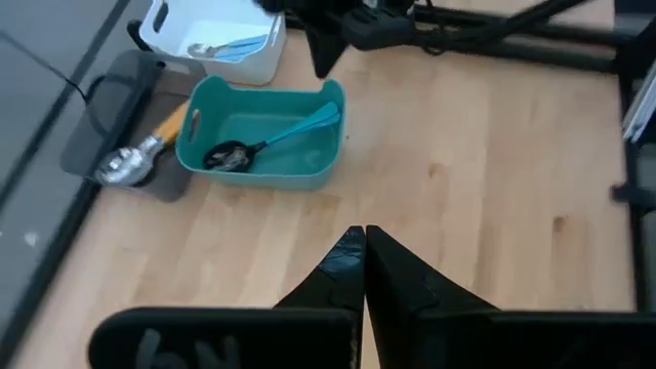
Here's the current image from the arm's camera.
* **measured depth of point (275, 250):** 44 cm
* **the black spoon near (227, 155) distance from point (194, 349):** 45 cm
* **the orange-handled spoon near (138, 154) camera range:** 47 cm
* **nearer the camera, point (66, 43) or the black spoon near (227, 155):** the black spoon near (227, 155)
* **sensor-to-point (545, 220) distance:** 44 cm
* **the blue-handled utensil near (297, 129) depth from viewpoint:** 47 cm
